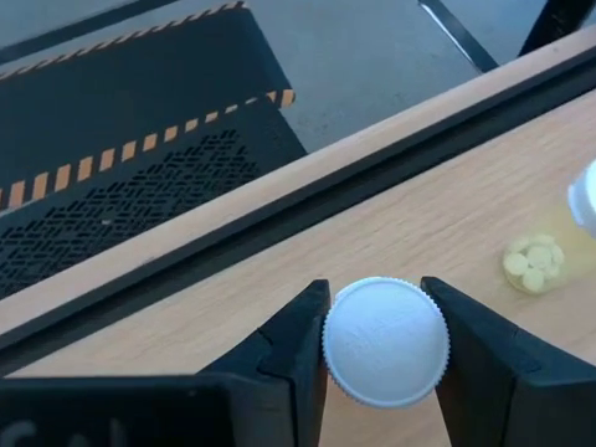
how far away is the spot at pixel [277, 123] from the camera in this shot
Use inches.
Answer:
22.0 inches.
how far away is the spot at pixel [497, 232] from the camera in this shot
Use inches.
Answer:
5.9 inches.
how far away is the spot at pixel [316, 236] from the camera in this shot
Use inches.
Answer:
6.1 inches.
